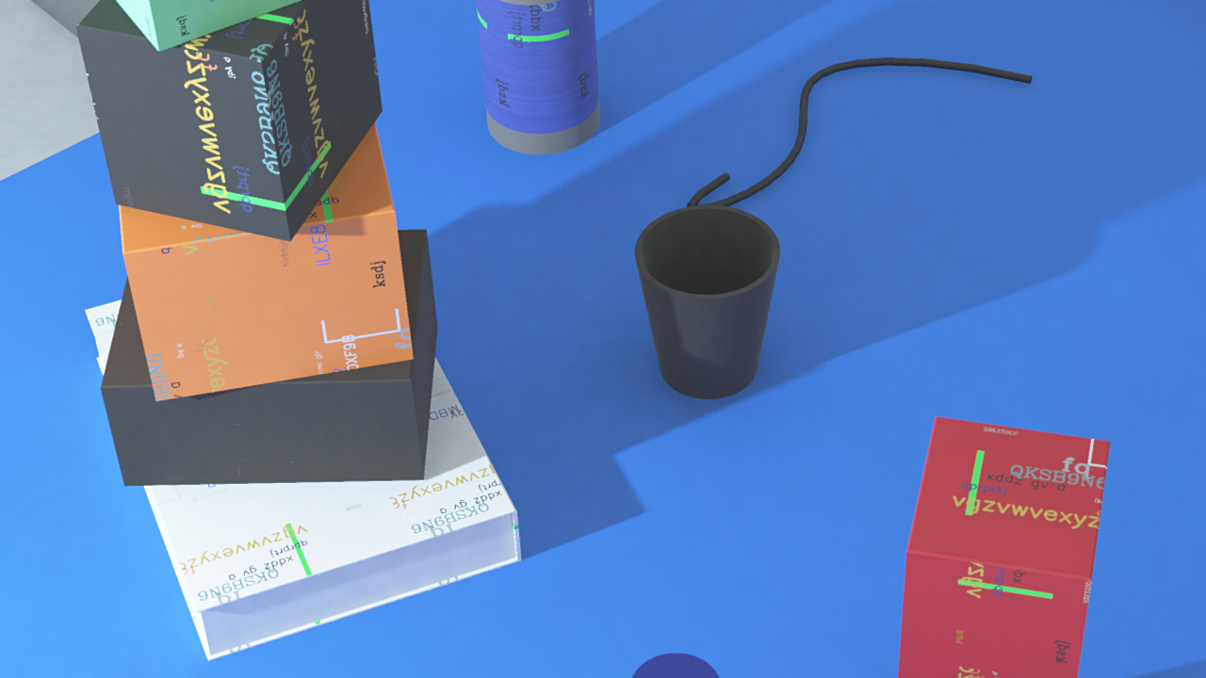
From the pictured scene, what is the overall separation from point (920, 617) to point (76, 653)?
1.379 ft

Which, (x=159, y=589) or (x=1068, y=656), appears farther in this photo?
(x=159, y=589)

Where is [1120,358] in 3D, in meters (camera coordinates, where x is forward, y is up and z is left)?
(1.228, -0.010, -0.264)

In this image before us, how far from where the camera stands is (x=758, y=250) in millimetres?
1205

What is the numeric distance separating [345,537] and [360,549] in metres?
0.011

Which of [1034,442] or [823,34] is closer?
[1034,442]

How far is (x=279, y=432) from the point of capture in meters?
1.113

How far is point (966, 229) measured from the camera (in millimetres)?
1309

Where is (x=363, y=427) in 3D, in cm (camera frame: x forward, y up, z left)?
(111.0, -4.1, 11.0)

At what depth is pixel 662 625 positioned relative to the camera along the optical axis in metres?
1.107

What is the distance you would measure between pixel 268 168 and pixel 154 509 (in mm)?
244

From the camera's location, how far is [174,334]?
3.483ft

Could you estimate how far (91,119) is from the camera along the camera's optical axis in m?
2.759

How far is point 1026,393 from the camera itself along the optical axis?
1212 mm

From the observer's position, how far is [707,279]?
4.041 feet

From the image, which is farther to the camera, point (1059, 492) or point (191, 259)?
point (191, 259)

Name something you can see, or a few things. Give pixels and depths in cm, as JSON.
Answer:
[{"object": "cup", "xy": [708, 327], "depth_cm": 117.4}]

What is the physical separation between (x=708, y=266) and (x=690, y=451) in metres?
0.100
